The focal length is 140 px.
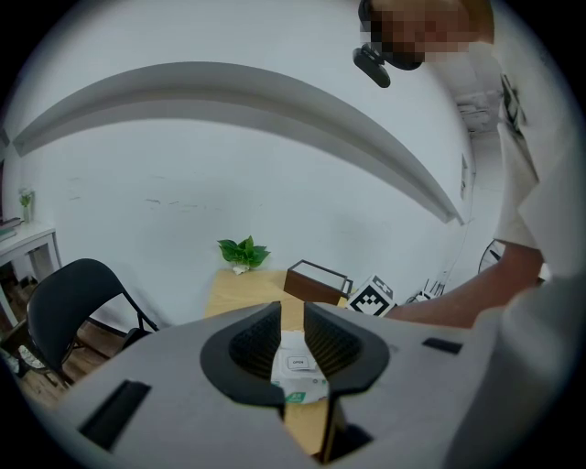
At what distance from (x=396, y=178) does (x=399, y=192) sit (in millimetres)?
111

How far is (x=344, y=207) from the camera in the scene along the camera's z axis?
0.689 metres

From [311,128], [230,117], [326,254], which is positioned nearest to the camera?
[230,117]

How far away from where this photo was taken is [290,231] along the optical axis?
2.079ft

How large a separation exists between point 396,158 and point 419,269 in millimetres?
1289

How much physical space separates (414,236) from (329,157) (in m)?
1.058

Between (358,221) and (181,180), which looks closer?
(181,180)

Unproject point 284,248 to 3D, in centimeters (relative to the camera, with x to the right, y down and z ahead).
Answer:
(-4.2, 7.0, 64.6)

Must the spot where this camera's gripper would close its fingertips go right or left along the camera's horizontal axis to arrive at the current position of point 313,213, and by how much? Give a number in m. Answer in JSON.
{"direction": "right", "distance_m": 0.089}

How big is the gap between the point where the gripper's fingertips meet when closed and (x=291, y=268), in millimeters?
407

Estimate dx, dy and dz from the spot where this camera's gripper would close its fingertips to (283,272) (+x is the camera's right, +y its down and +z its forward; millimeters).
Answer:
(-55, 134, 540)

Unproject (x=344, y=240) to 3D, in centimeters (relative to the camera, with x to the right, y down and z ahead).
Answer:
(28.8, 3.7, 74.2)

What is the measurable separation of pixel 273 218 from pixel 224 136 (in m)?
0.400

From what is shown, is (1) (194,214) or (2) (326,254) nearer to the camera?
(1) (194,214)

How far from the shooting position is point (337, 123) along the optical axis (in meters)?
0.541

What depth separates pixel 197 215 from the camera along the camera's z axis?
49.8 cm

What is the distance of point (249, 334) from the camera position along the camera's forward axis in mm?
69

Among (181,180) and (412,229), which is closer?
(181,180)

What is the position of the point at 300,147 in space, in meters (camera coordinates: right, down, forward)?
(0.033, -0.382, 0.547)

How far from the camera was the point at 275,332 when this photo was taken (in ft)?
0.313

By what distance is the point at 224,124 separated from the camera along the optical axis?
43.4 cm

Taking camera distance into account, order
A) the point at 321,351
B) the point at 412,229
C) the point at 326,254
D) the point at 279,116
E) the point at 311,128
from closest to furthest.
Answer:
the point at 321,351 < the point at 279,116 < the point at 311,128 < the point at 326,254 < the point at 412,229

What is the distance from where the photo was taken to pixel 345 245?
75.2cm

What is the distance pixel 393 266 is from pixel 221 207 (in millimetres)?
1263

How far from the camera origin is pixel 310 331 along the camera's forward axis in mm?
98

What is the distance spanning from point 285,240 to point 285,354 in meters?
0.462

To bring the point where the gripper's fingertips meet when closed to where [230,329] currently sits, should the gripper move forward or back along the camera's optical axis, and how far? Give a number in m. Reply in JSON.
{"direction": "back", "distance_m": 0.045}
